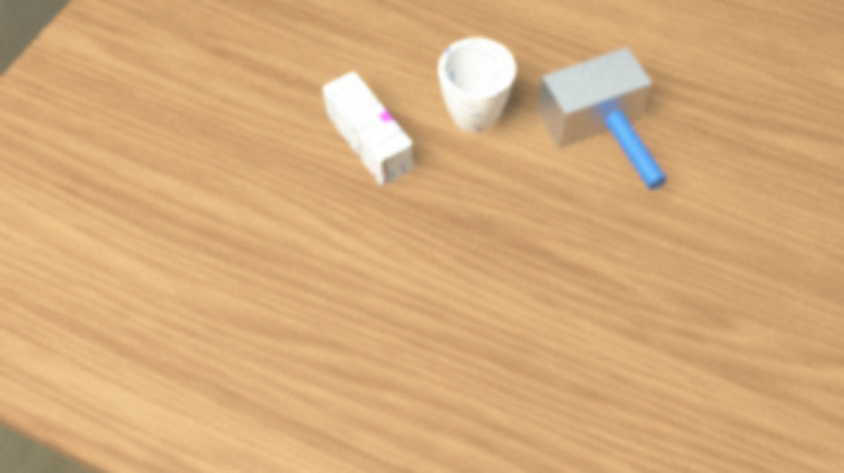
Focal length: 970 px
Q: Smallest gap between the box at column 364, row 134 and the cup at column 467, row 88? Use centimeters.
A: 3.9
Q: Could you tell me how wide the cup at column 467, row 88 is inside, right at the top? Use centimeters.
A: 4.6
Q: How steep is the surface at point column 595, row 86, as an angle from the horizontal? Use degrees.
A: 1
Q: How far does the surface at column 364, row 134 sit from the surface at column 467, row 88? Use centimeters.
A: 9.1
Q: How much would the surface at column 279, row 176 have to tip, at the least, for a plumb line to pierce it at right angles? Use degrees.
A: 0
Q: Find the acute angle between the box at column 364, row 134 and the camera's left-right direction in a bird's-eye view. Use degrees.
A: 57
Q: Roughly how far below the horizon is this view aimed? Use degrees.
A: 60
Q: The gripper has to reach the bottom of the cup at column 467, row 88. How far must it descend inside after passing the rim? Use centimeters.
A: 4.9
